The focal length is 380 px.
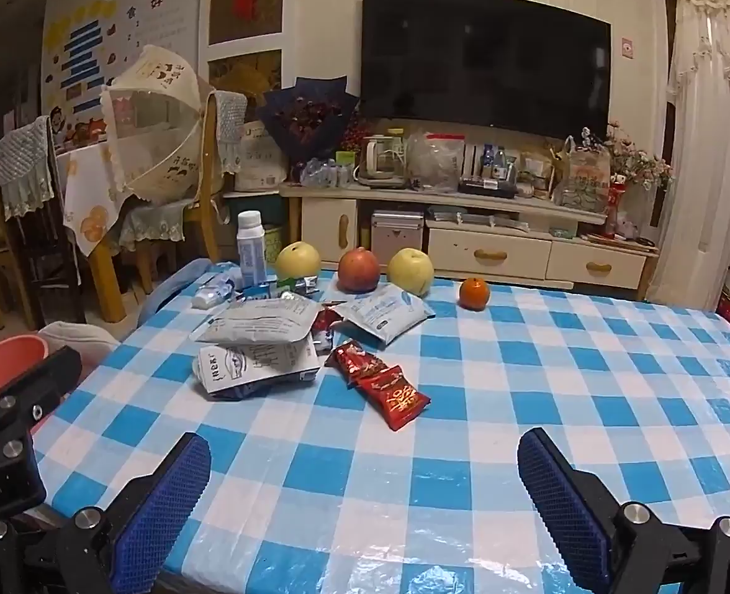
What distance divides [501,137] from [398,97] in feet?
1.72

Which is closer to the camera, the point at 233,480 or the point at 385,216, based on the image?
the point at 233,480

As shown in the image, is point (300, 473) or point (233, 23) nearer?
point (300, 473)

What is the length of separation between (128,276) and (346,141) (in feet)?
4.20

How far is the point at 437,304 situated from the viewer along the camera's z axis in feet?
2.04

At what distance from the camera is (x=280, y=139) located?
1566 millimetres

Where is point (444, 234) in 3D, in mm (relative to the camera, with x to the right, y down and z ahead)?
(331, -265, 1574)

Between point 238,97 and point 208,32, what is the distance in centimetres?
54.2

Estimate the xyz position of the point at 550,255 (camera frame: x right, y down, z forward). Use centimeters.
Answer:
(81.5, -19.7, 154.4)

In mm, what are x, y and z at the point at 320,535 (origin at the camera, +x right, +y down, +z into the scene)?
(-36, 186, 257)

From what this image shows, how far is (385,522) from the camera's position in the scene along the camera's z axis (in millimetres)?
269

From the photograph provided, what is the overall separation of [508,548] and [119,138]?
5.229 ft

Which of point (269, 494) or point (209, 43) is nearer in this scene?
point (269, 494)

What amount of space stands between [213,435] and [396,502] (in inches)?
7.67

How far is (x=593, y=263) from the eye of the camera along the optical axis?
1531mm

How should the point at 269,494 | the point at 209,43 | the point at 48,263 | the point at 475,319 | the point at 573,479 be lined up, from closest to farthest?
the point at 573,479, the point at 269,494, the point at 475,319, the point at 48,263, the point at 209,43

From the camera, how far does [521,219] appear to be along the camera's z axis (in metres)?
1.57

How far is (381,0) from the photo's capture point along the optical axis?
1.39 m

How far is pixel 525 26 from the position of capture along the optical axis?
1345 millimetres

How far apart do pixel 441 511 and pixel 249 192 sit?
167.6 cm

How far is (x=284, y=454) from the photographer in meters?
0.33

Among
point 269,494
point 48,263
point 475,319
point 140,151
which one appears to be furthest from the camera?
point 48,263

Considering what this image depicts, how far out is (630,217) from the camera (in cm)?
156.8
